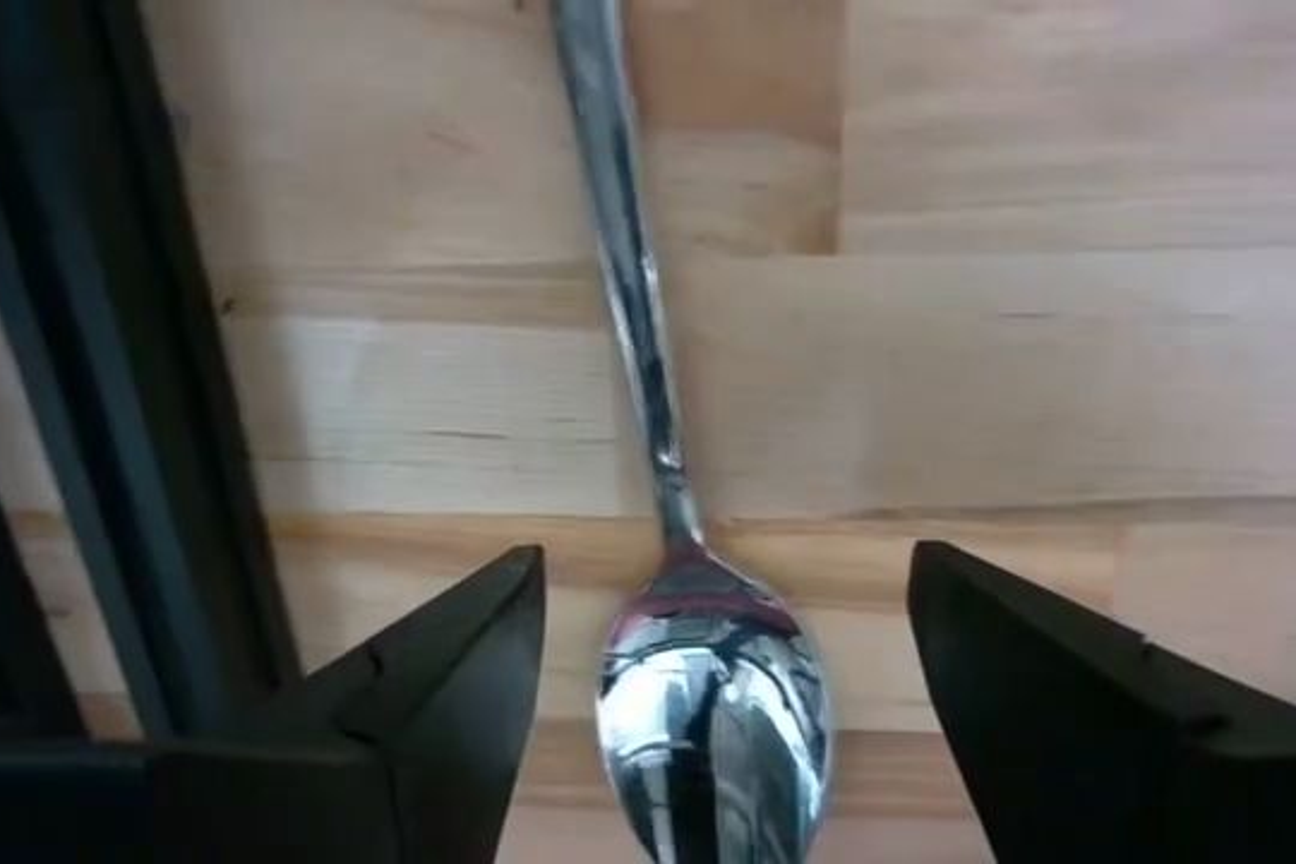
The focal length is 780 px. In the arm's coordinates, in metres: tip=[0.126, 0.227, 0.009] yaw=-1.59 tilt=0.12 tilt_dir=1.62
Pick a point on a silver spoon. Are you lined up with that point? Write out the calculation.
Silver spoon: at (714, 716)
Going straight down, the gripper lands at: (736, 504)
Error right in the image ≈ -0.002 m
Error up in the image ≈ -0.029 m
Image right, in the arm's axes = (cos(yaw), sin(yaw)) = (cos(-1.59), sin(-1.59)) = (-0.019, -1.000)
Image up, in the arm's axes = (-sin(yaw), cos(yaw)) = (1.000, -0.019)
Move = error right · image right + error up · image up = -0.002 · (-0.019, -1.000) + (-0.029) · (1.000, -0.019) = (-0.029, 0.003) m
Target = tip + move = (0.126, 0.227) + (-0.029, 0.003) = (0.097, 0.230) m
Length of the move = √((-0.029)² + 0.003²) = 0.029 m
Lined up (within 0.02 m)? 0.029 ≥ 0.02, so no
